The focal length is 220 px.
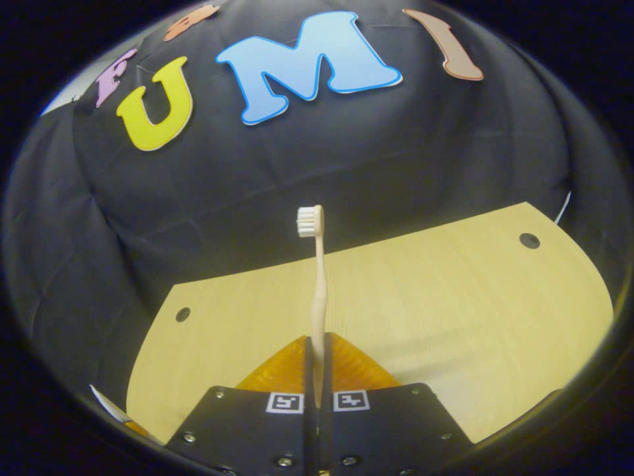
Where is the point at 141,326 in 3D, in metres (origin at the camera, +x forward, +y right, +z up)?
(0.719, -0.871, -0.471)

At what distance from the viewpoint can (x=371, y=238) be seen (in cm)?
55.5

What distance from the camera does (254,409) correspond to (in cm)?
5.4

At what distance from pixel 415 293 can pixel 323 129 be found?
404mm

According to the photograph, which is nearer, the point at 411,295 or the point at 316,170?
the point at 411,295

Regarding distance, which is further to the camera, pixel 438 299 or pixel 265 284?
pixel 265 284

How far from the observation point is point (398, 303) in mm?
325

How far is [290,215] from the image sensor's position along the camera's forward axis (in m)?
0.54

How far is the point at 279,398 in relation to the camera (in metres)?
0.06

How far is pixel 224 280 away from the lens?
515 mm

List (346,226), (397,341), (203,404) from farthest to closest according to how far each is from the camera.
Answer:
(346,226), (397,341), (203,404)

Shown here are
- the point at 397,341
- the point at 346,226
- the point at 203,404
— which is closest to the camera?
the point at 203,404

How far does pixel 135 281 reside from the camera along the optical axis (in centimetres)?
73.8

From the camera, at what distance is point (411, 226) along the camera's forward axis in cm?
52.3

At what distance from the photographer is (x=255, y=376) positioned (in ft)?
0.27

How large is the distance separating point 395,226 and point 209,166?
0.50 meters

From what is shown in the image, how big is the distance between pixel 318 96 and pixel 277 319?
20.08 inches

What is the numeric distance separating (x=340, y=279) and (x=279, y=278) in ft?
0.46

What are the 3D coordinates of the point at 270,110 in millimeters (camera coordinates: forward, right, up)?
(394, -96, 319)

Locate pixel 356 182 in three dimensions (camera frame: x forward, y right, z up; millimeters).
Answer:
(478, 90, 144)

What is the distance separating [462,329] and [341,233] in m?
0.39

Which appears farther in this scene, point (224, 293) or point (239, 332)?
point (224, 293)

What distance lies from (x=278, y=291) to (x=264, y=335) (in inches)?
4.60
